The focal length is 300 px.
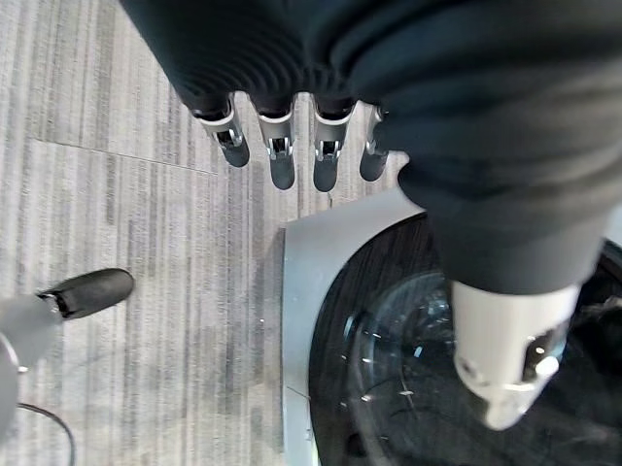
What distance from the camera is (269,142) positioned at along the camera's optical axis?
150 millimetres

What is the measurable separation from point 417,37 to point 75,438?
2.246 feet

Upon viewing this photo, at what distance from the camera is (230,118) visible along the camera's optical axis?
0.116 metres

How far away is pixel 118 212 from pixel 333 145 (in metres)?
0.523

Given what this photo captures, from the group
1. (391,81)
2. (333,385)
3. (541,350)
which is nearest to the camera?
(391,81)

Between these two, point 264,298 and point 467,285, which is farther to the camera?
point 264,298

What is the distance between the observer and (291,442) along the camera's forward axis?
2.014 feet

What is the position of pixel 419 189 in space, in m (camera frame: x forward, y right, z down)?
(0.071, 0.024, -0.014)

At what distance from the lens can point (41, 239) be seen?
0.480 metres

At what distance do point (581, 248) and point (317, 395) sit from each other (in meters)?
0.491

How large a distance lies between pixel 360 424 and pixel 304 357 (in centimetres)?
19.1

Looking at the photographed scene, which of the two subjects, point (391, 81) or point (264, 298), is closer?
point (391, 81)

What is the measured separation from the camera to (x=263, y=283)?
0.666 meters

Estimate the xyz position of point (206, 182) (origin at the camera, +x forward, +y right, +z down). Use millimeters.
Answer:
(611, -222, -138)

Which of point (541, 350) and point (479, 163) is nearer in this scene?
point (479, 163)

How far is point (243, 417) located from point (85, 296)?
37.7 cm

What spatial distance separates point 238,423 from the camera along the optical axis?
61.8cm

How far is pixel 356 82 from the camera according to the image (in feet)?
0.202

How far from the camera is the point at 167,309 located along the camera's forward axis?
0.565m

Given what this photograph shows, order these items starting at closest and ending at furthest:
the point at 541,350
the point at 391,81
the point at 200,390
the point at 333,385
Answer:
the point at 391,81, the point at 541,350, the point at 333,385, the point at 200,390

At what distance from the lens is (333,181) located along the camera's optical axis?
0.182m

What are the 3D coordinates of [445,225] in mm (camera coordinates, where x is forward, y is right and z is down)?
(70, 30, -6)
